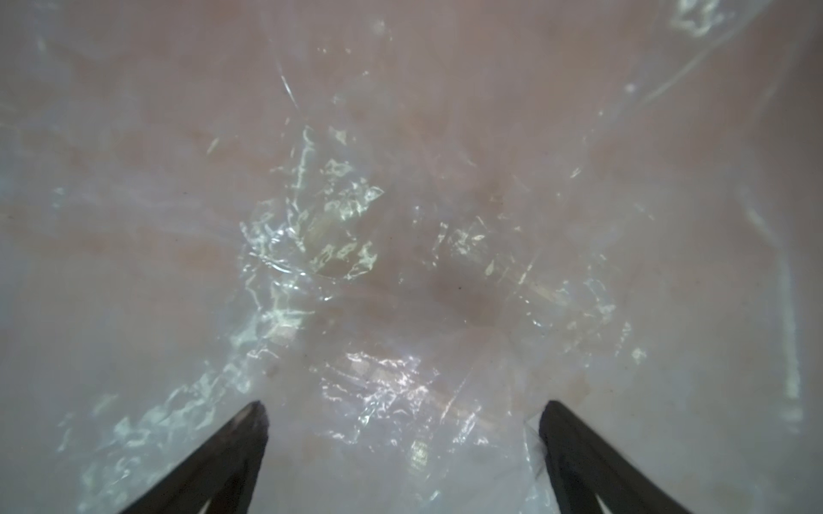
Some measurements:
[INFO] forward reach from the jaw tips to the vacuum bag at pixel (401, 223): 4.0 cm
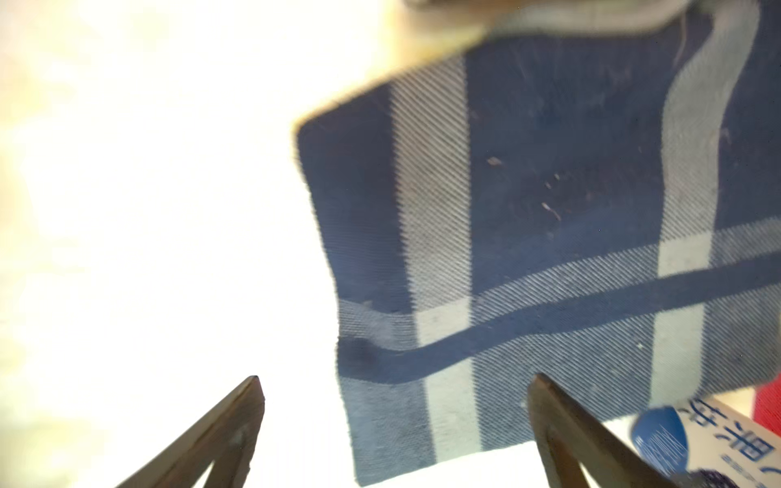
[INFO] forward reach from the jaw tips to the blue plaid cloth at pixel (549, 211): 6.3 cm
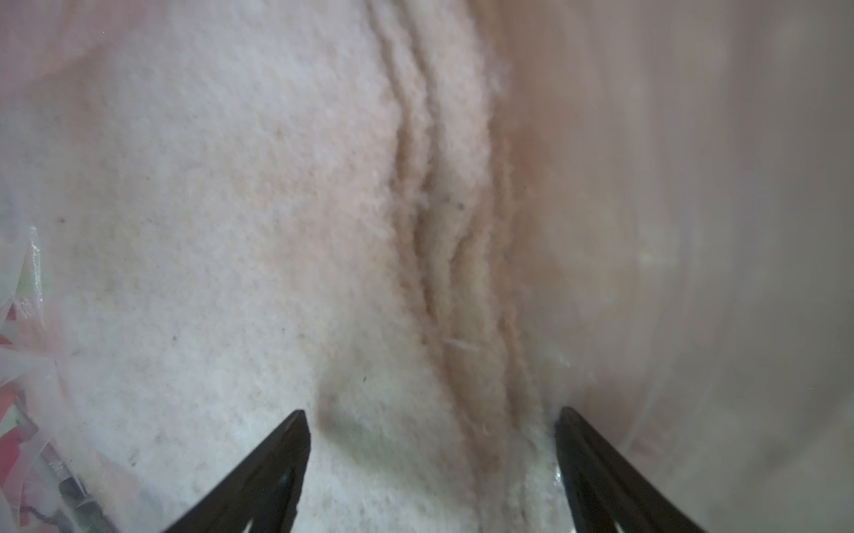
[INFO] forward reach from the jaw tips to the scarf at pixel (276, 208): 3.0 cm
